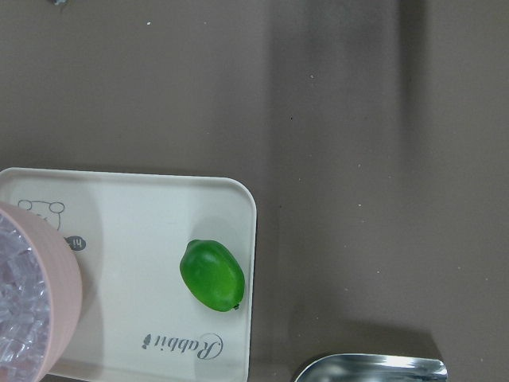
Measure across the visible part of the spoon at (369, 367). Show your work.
Real span ≈ 12.6 cm
Edges: (305, 367), (445, 367)
Span in pixels = 445 − 305 = 140 px
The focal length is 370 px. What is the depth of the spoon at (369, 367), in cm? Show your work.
Depth = focal length × real span / span in pixels = 370 × 12.6 / 140 = 33.3 cm
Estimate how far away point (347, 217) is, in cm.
34.9
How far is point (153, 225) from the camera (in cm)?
38.5
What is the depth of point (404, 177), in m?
0.34
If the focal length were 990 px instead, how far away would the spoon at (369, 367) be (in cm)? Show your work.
Depth = focal length × real span / span in pixels = 990 × 12.6 / 140 = 89.1 cm
